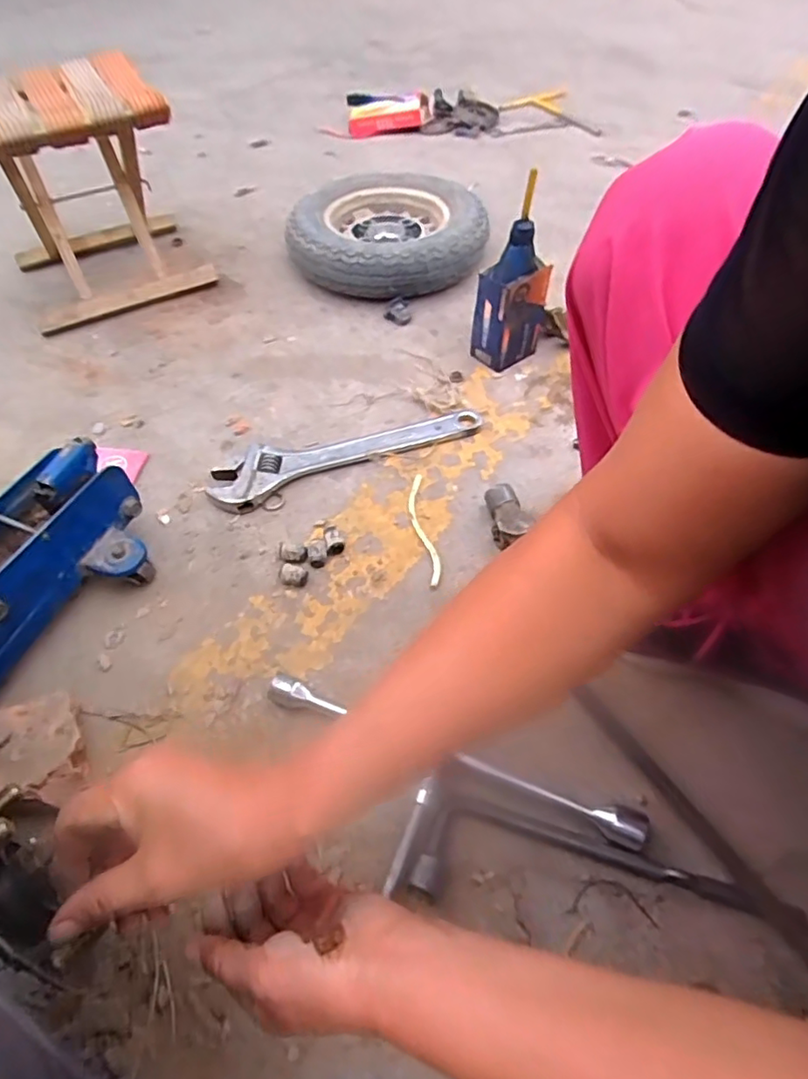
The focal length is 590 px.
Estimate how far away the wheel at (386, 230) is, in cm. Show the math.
Edges: (284, 236), (489, 236)
Physical span parallel to the image plane ≈ 35.5 cm
Span in pixels = 489 - 284 = 205 px
Depth = focal length × physical span / span in pixels = 590 × 35.5 / 205 = 102.2 cm
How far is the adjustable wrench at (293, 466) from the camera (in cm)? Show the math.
Edges: (211, 501), (474, 411)
Physical span parallel to the image plane ≈ 37.1 cm
Span in pixels = √((474 - 211)² + (501 - 411)²) = 278 px
Depth = focal length × physical span / span in pixels = 590 × 37.1 / 278 = 78.7 cm
